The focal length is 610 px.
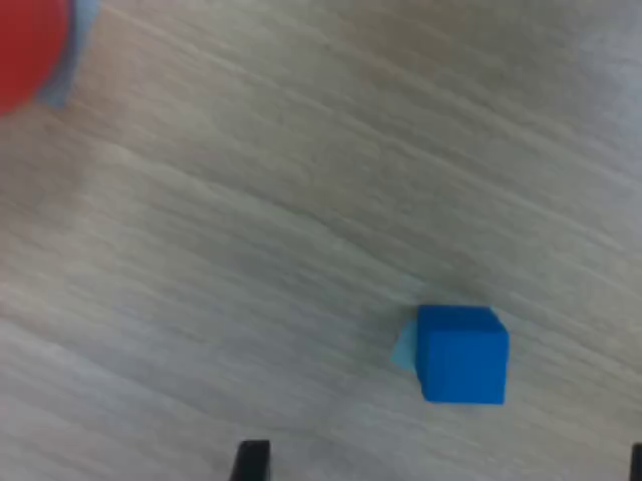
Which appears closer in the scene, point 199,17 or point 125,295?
point 199,17

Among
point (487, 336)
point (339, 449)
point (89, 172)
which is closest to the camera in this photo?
point (487, 336)

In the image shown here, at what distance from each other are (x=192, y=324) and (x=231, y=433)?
46mm

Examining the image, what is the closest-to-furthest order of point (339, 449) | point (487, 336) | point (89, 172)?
point (487, 336), point (89, 172), point (339, 449)

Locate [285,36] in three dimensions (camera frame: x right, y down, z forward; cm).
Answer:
(-1.1, -6.8, 20.3)

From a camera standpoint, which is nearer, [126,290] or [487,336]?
[487,336]

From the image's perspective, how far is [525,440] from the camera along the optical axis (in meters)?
0.232

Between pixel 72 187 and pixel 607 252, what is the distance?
0.615ft

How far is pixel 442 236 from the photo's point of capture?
0.707ft

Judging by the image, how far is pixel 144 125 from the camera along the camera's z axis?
211 mm

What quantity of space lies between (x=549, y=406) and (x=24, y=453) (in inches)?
7.91

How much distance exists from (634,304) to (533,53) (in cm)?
9.5

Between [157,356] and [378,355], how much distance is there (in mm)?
82

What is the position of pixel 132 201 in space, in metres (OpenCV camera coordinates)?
(-0.066, -0.014, 0.217)

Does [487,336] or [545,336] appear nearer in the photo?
[487,336]

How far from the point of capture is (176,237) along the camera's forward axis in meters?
0.219

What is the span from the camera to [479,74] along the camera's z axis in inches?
7.99

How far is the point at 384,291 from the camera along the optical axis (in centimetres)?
22.1

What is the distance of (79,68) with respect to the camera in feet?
0.680

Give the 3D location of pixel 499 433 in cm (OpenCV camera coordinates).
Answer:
(6.7, 7.2, 23.2)

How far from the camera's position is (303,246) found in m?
0.218

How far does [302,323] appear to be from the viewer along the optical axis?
225 mm

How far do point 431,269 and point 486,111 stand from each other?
0.057 metres
